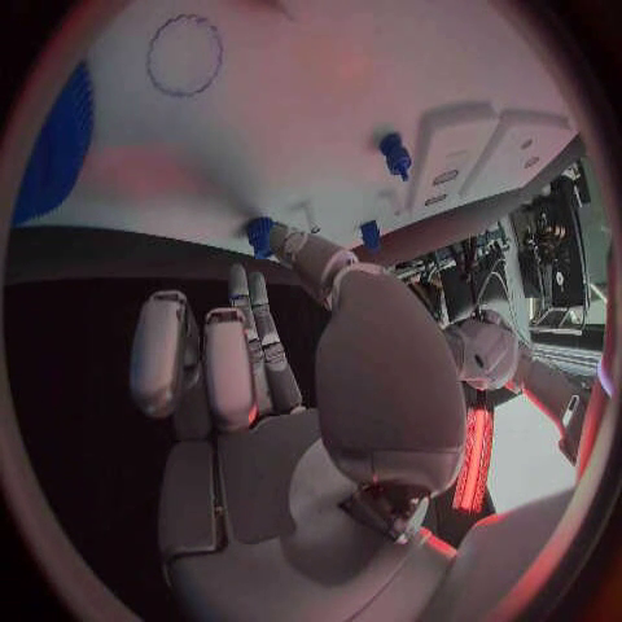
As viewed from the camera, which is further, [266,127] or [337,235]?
[337,235]

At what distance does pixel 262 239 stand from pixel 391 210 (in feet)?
0.440

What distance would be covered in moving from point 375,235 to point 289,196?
0.108m

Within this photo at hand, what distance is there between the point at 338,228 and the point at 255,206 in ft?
0.320

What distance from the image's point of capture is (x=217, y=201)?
0.286 ft

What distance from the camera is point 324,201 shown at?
123 millimetres

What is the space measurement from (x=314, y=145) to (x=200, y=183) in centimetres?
6.0

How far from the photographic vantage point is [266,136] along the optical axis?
0.201 ft

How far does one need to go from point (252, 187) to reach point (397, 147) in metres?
0.084

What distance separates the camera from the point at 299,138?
0.067 m

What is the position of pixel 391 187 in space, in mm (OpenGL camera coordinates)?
(70, 82, -119)

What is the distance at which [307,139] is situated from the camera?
6.8 cm

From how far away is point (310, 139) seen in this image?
69 mm

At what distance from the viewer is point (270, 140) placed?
0.210 ft

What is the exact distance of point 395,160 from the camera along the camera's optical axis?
74 millimetres

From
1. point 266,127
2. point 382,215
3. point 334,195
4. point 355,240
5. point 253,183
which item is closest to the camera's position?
point 266,127

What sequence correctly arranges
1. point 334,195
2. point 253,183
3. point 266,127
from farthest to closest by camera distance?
point 334,195, point 253,183, point 266,127

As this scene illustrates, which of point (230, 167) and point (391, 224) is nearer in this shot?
point (230, 167)

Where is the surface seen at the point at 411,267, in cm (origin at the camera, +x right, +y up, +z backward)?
(95.7, 32.0, -140.6)

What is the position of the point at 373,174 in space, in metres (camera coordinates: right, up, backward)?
(0.047, 0.076, -0.102)

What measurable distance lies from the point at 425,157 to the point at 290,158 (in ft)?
0.281

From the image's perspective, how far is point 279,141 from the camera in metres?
0.066

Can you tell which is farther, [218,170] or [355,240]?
[355,240]
